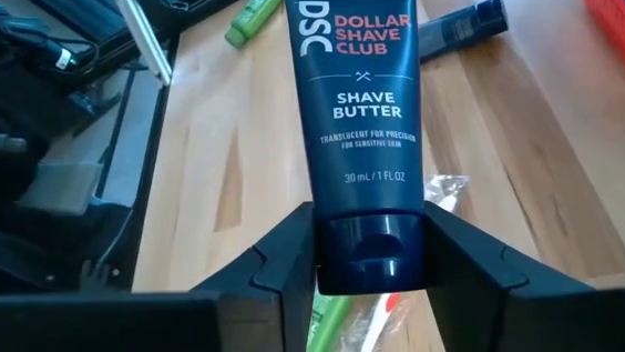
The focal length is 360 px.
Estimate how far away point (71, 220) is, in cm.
65.8
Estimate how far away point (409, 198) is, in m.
0.090
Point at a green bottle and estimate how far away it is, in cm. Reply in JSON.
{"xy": [249, 19], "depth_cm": 44.4}
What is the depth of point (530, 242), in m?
0.220
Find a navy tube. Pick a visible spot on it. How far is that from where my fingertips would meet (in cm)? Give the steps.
Where the fingertips would meet: pixel (372, 214), depth ≈ 10.9 cm
Navy tube: pixel (350, 12), depth ≈ 9.7 cm
Forward = object depth - fingertip depth = 9.7 - 10.9 = -1.2 cm
Right of the fingertips ≈ -0.7 cm
Down from the fingertips ≈ -5.6 cm
Straight-line distance = sqrt(forward^2 + right^2 + down^2) = sqrt((-1.2)^2 + (-0.7)^2 + (-5.6)^2) = 5.8 cm
